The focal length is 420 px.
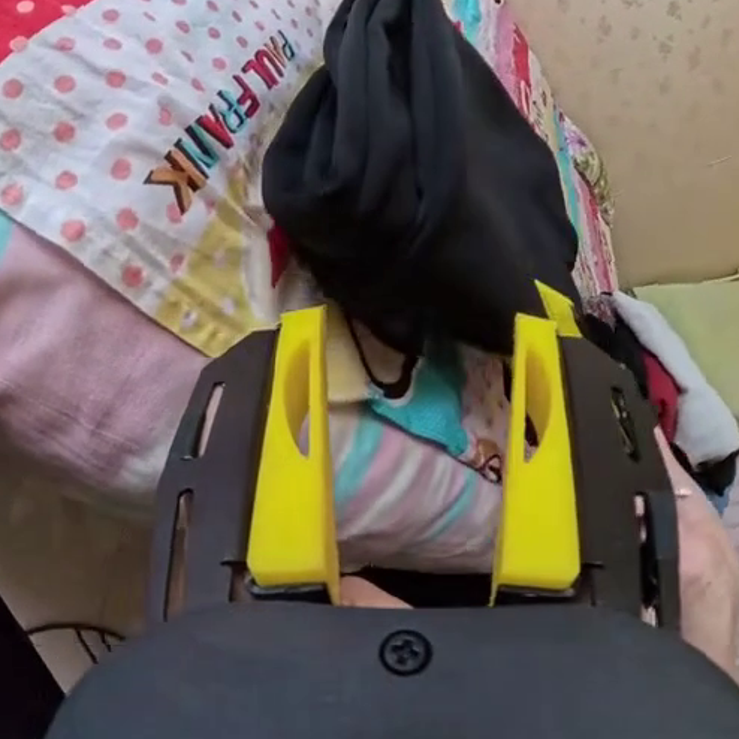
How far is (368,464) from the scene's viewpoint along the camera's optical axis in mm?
226

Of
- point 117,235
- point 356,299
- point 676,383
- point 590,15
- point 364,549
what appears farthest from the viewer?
point 590,15

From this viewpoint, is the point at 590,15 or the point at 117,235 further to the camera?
the point at 590,15

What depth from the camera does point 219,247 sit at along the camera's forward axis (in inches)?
6.48

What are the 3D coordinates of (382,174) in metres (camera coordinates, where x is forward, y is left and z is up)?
(0.154, -0.004, 0.076)

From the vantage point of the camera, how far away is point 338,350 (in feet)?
0.689

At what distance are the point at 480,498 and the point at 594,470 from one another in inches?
9.24

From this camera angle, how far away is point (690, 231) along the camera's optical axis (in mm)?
1618

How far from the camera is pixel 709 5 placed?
758 millimetres

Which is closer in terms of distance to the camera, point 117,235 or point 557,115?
point 117,235

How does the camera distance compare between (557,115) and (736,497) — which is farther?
(736,497)

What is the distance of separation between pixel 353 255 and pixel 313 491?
0.402ft

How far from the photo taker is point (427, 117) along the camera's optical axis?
0.521ft

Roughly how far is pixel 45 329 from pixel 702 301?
99.81 inches

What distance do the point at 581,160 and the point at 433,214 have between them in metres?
1.384

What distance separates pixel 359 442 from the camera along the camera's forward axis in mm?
221

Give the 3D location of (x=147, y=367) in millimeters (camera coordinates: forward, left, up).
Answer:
(148, 83, -1)

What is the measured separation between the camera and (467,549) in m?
0.325

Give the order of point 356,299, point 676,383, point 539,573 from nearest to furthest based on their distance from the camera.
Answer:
point 539,573 < point 356,299 < point 676,383

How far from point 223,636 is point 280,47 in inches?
10.81

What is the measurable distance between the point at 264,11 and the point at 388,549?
13.89 inches

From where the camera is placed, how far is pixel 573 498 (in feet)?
0.235

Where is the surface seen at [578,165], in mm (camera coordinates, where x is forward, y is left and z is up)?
(1194, -690, 678)
